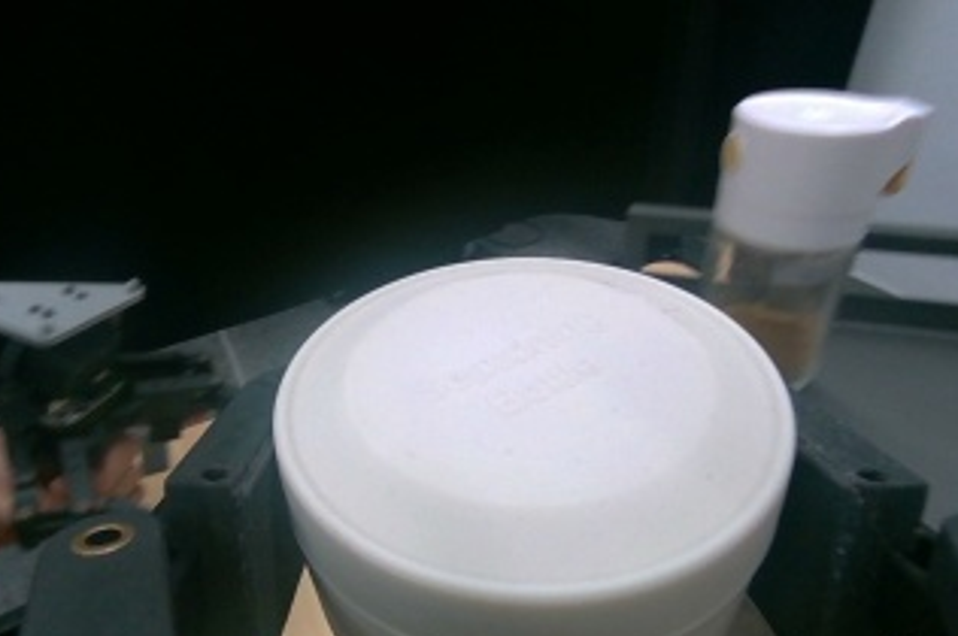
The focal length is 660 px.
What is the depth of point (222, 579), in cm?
7.7
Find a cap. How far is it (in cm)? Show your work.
Position in the image: (535, 401)
Endpoints: (277, 458), (789, 458)
Apparent size = 789 - 277 = 512 px
True size ≈ 5.8 cm
Depth = focal length · true size / apparent size = 660 · 5.8 / 512 = 7.5 cm
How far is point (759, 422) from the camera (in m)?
0.08
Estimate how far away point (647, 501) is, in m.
0.07
